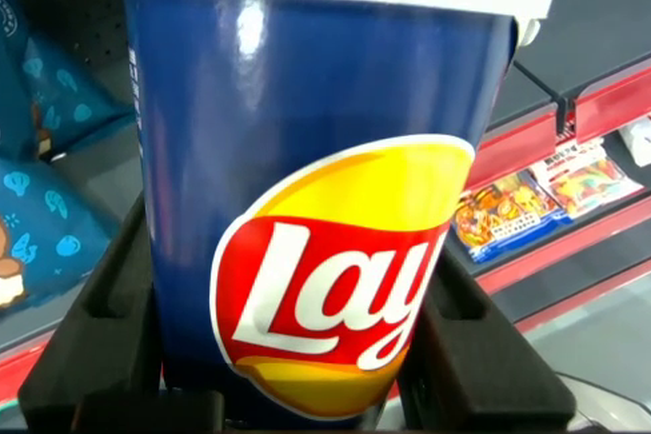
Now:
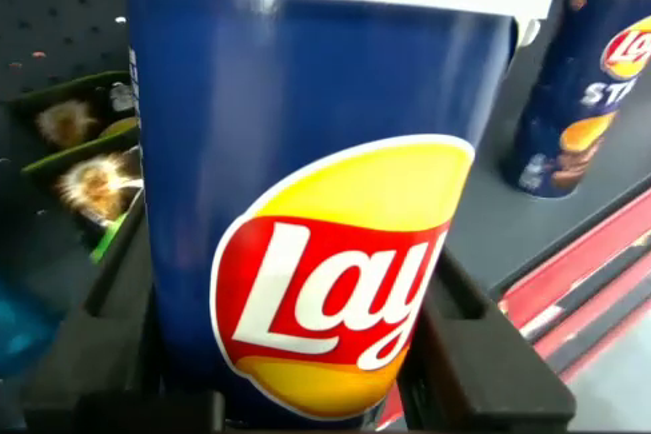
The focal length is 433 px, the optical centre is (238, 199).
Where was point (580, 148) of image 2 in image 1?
out of view
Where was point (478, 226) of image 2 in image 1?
[567, 29]
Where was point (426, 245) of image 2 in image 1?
on the gripper
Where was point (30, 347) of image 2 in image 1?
[93, 121]
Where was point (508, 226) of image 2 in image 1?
[605, 28]
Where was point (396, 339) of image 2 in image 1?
on the gripper
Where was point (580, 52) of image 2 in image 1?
out of view
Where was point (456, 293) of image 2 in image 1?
on the gripper
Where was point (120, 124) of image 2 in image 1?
out of view
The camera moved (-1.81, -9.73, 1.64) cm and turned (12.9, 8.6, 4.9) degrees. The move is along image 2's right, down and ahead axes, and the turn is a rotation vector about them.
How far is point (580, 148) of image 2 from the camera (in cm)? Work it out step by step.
Same point in image 1: out of view, so can't triangulate
Depth by eye ≈ 36.9 cm
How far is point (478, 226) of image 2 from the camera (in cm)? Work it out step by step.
Same point in image 1: (567, 29)
Lens distortion: small
With the camera's turn undone = (567, 29) rotated by (-12.9, -8.6, -4.9) degrees = (449, 123)
Shift in y = 123 − 226 = -103 px
Pixels from centre = 123 − 199 = -76 px
Depth = (focal length × move down − pixels from centre × move ahead) / shift = (433 × (-9.73) − (-76) × 1.64) / (-103) = (-4213.09 − (-124.64)) / (-103) = -4088.45 / (-103) = 39.7 cm
